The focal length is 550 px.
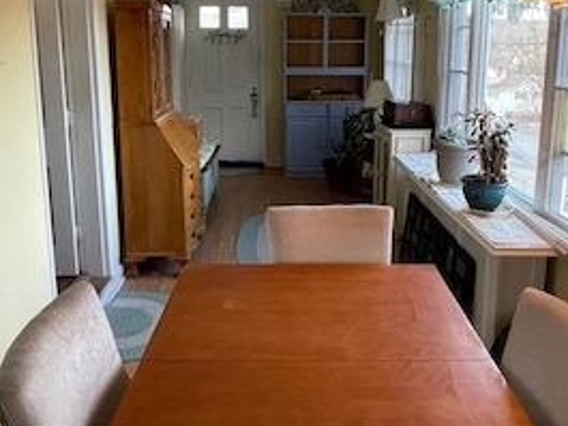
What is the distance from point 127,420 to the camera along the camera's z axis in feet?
3.82

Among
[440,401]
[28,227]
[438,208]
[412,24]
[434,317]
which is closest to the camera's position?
[440,401]

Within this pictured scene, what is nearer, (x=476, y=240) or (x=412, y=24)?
(x=476, y=240)

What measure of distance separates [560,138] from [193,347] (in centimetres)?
187

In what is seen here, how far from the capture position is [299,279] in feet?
5.90

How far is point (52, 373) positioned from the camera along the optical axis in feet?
3.76

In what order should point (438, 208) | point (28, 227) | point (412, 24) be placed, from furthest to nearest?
point (412, 24) > point (438, 208) > point (28, 227)

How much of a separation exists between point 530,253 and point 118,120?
8.27 ft

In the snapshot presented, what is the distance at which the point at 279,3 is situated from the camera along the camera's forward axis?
594cm

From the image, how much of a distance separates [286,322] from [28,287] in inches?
52.5

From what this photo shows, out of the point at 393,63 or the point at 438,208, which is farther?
the point at 393,63

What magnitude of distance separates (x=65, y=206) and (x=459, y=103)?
8.58 ft

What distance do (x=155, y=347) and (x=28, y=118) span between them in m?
1.35

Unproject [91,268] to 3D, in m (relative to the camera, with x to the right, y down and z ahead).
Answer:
(-1.17, 0.31, 3.49)

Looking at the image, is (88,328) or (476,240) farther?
(476,240)

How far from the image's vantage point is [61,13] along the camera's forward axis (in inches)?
118

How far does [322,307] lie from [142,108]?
7.57 feet

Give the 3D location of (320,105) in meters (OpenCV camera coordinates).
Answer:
(0.43, -1.24, 6.03)

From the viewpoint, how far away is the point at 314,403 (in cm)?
120

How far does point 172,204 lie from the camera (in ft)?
11.8

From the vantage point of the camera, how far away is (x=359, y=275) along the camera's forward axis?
1819 millimetres

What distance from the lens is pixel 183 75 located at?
5.86m

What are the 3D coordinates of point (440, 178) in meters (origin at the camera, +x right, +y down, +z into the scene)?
(0.93, -0.22, 3.18)
